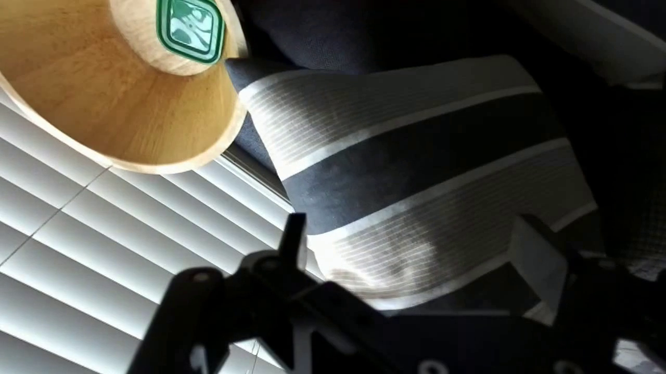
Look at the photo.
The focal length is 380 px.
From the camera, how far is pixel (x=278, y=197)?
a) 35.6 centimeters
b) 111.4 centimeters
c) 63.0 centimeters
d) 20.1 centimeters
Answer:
c
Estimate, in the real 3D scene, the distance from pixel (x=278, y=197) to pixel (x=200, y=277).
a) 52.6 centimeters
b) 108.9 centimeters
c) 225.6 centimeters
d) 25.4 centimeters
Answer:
a
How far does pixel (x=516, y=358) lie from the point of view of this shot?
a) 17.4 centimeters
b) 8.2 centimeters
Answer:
b
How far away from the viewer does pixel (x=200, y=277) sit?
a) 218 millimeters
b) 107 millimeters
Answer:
b
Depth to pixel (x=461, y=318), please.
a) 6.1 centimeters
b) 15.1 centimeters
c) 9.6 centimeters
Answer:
c
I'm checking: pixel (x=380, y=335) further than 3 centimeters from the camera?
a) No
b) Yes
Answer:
b
